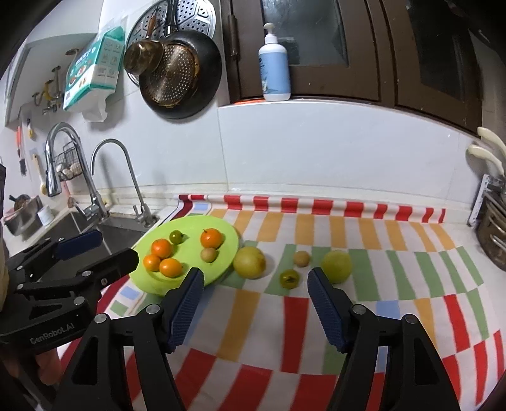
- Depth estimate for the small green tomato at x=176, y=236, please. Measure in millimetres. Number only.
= 369
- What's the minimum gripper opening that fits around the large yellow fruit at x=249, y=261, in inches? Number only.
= 2.0
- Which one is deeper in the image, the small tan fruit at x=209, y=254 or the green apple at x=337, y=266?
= small tan fruit
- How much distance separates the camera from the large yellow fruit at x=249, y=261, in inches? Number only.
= 10.9
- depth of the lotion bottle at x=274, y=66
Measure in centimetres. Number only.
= 30.7
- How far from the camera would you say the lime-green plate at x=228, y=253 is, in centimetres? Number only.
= 32.8
